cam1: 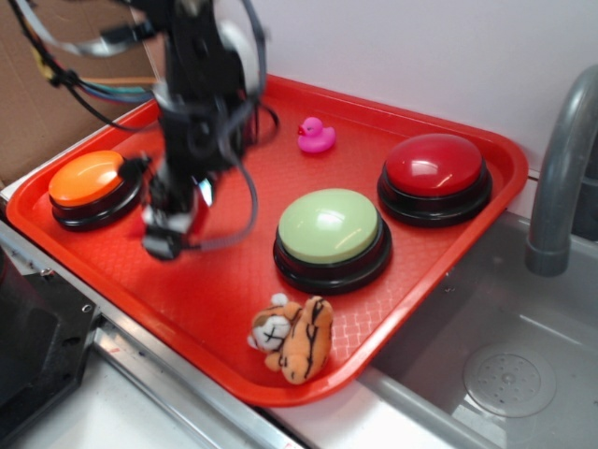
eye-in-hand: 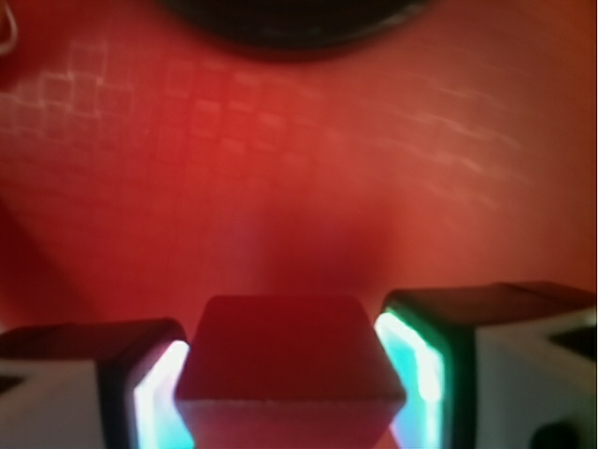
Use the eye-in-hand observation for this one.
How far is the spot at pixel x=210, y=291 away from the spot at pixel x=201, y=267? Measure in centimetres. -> 0.9 cm
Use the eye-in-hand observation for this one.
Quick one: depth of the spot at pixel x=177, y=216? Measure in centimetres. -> 9.5 cm
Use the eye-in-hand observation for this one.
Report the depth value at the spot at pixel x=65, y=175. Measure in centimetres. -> 9.0 cm
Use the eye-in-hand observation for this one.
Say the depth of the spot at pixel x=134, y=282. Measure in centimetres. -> 10.2 cm
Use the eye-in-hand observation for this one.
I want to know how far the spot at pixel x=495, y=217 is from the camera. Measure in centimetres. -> 9.8 cm
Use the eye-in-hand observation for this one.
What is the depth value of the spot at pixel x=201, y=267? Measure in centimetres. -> 10.1 cm
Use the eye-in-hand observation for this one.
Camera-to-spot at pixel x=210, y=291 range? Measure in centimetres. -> 10.4 cm
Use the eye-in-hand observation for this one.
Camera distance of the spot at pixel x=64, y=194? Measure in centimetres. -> 9.1 cm
